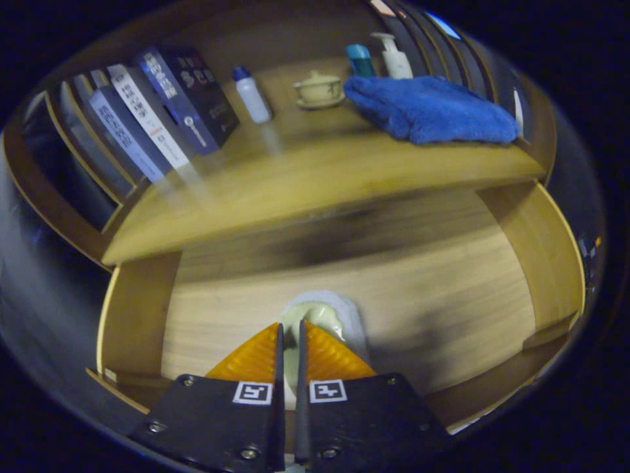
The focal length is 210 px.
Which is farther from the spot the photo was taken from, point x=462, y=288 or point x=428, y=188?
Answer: point x=462, y=288
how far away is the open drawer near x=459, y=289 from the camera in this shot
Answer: 19.5 centimeters
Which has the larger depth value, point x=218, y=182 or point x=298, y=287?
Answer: point x=298, y=287
